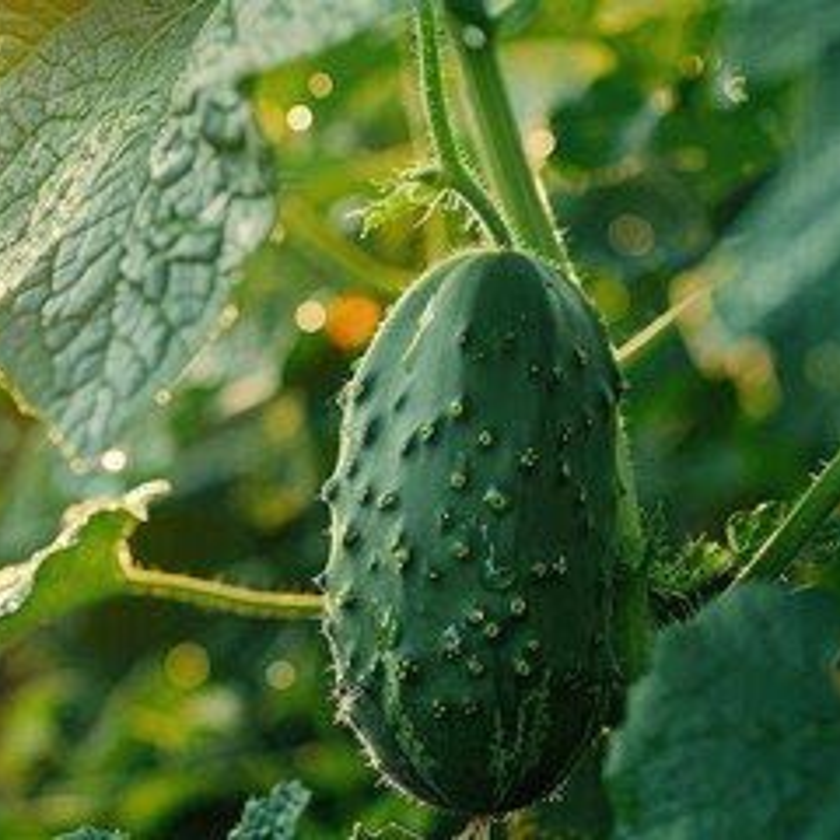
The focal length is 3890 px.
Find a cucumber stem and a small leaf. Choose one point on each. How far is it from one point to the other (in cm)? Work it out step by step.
Cucumber stem: pixel (222, 596), depth ≈ 80.4 cm
Small leaf: pixel (1, 614), depth ≈ 77.3 cm
Gap across the image ≈ 4.4 cm
Depth gap = 80.4 − 77.3 = 3.1 cm
Distance = √(gap across the image² + depth gap²) = √(4.4² + 3.1²) = 5.4 cm
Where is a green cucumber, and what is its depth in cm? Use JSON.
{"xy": [477, 533], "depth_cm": 69.9}
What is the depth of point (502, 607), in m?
0.70
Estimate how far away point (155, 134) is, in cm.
66.6
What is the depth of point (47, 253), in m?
0.69
